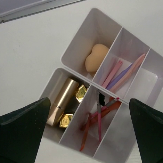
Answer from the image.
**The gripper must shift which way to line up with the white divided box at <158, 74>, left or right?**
right

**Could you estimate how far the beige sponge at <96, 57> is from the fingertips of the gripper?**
roughly 11.2cm

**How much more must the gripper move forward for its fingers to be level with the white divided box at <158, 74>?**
roughly 11.5cm

